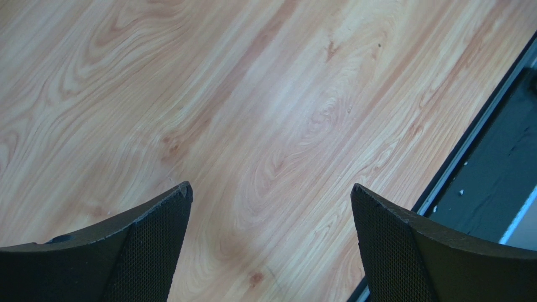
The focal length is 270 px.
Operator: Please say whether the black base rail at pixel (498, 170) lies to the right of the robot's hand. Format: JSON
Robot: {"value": true}
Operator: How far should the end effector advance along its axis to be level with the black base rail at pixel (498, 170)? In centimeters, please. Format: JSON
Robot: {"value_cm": 13.6}
